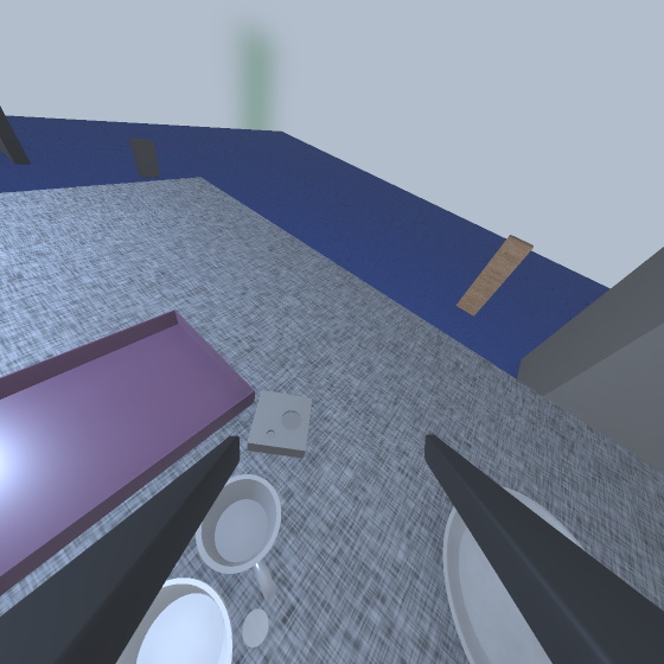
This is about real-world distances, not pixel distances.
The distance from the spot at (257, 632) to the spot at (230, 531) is 8.5 centimetres.
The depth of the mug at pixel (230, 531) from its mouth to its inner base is 7.0 centimetres.
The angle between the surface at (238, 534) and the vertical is 90 deg.
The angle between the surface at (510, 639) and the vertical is 90 deg.
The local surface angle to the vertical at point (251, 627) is 90 deg.
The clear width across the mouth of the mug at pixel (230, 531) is 6.4 centimetres.
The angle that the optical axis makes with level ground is 45 deg.
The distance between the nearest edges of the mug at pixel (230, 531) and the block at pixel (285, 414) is 4.7 centimetres.
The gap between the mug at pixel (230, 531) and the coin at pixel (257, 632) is 2.2 centimetres.
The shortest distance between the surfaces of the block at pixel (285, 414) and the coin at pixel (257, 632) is 14.0 centimetres.
